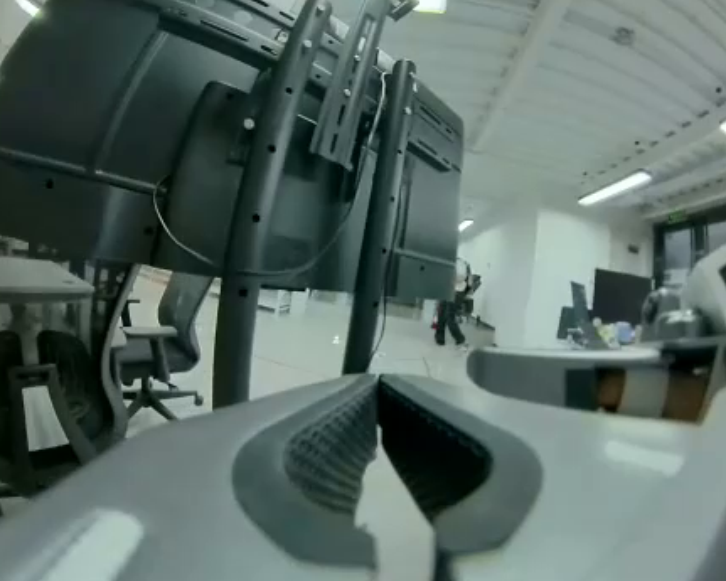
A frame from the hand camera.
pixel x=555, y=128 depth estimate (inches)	71
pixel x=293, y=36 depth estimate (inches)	10
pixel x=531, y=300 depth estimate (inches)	119
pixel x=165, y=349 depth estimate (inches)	42
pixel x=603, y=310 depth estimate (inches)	50
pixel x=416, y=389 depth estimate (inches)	4
